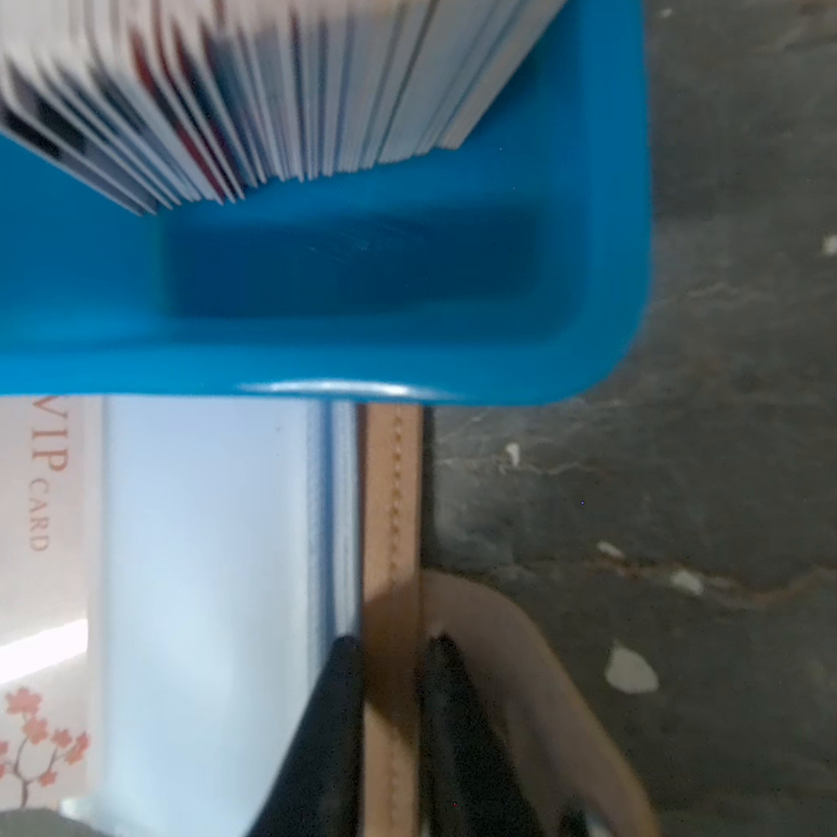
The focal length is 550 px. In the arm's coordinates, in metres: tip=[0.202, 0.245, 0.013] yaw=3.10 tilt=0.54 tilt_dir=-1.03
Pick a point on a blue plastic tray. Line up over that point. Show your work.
Blue plastic tray: pixel (334, 258)
Going straight down, the gripper lands at: (404, 662)
Error right in the image: about -0.014 m
Error up in the image: about 0.066 m
Image right, in the arm's axes = (cos(yaw), sin(yaw)) = (cos(3.10), sin(3.10)) = (-0.999, 0.042)
Image up, in the arm's axes = (-sin(yaw), cos(yaw)) = (-0.042, -0.999)
Move = error right * image right + error up * image up = -0.014 * (-0.999, 0.042) + 0.066 * (-0.042, -0.999) = (0.011, -0.067) m
New position = tip + move = (0.202, 0.245) + (0.011, -0.067) = (0.213, 0.178) m
Length of the move = sqrt(0.011^2 + (-0.067)^2) = 0.068 m
Already lined up (within 0.02 m)? 0.068 >= 0.02, so no
